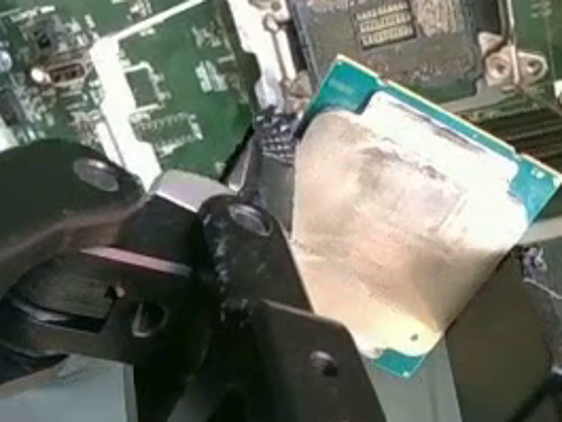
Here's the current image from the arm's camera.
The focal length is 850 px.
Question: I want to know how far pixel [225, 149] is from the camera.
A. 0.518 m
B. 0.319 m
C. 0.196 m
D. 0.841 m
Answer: B

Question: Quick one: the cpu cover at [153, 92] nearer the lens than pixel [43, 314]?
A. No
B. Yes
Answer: A

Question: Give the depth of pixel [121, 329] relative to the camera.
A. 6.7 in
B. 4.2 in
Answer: B

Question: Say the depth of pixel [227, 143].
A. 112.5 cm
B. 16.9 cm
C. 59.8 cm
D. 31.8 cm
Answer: D

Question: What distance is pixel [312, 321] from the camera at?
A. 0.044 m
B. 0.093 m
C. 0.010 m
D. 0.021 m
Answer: B

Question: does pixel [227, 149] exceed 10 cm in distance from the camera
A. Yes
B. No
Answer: A

